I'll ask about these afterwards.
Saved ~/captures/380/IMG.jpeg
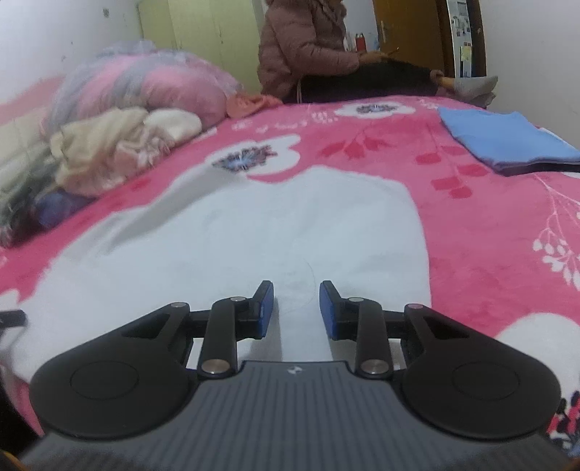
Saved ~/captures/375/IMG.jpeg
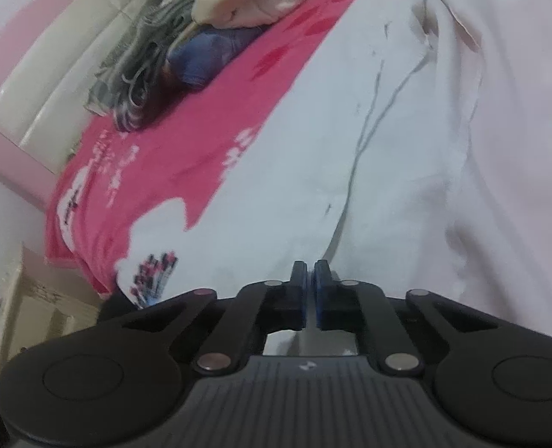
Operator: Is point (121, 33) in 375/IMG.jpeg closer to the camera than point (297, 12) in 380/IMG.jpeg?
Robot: nope
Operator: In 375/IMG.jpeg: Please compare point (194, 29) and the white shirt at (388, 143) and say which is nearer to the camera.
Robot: white shirt at (388, 143)
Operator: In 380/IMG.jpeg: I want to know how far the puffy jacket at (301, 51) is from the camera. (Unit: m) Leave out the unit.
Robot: 0.798
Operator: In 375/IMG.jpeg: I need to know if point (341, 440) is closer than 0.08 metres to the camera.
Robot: yep
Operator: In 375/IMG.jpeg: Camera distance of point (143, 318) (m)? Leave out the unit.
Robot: 0.077
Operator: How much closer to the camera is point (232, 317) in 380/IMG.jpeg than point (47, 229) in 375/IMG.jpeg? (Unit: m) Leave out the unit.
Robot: 0.627
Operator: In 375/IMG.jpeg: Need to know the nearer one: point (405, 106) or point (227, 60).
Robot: point (405, 106)
